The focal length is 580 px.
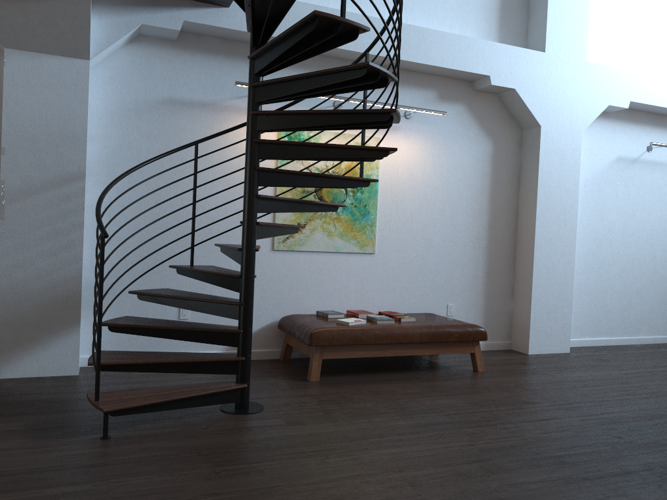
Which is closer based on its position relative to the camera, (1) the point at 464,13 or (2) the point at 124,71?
(2) the point at 124,71

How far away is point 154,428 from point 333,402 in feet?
4.29

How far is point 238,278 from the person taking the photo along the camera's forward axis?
4.02 metres

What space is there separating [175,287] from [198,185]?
104cm

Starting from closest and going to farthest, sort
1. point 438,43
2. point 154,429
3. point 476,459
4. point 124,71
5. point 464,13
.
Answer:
point 476,459 < point 154,429 < point 124,71 < point 438,43 < point 464,13

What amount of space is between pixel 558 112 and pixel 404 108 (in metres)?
1.95

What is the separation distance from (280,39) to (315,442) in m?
2.42

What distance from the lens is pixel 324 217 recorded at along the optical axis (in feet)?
18.9

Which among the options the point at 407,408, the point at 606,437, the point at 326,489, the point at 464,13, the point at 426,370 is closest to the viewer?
the point at 326,489

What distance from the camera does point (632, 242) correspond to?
7.40 m

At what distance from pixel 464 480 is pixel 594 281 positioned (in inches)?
197

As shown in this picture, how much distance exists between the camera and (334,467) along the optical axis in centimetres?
306

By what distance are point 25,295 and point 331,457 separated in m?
2.85

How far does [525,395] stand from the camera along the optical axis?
4.70m

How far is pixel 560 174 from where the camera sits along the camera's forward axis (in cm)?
652

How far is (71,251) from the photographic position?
4637 mm

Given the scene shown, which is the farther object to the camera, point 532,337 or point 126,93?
point 532,337

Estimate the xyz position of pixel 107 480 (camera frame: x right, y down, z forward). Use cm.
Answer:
(-109, 111, 278)

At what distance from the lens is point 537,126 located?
644cm

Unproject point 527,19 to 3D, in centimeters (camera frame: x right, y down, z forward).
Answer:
(223, -264, 663)

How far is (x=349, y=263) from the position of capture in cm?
590

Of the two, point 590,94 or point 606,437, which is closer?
point 606,437

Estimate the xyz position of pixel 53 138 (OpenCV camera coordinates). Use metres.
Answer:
(-2.20, -0.88, 4.55)
